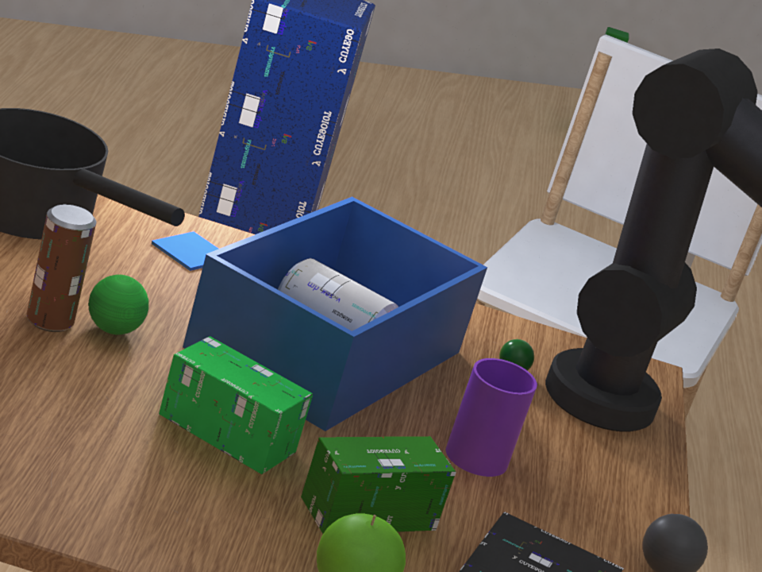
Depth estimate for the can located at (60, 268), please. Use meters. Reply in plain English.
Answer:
Somewhere near 1.84 meters.
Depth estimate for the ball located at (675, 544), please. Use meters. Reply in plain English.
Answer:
Somewhere near 1.74 meters.
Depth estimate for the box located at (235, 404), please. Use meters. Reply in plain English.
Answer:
Somewhere near 1.73 meters.
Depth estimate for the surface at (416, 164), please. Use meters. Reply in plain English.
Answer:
Somewhere near 4.73 meters.
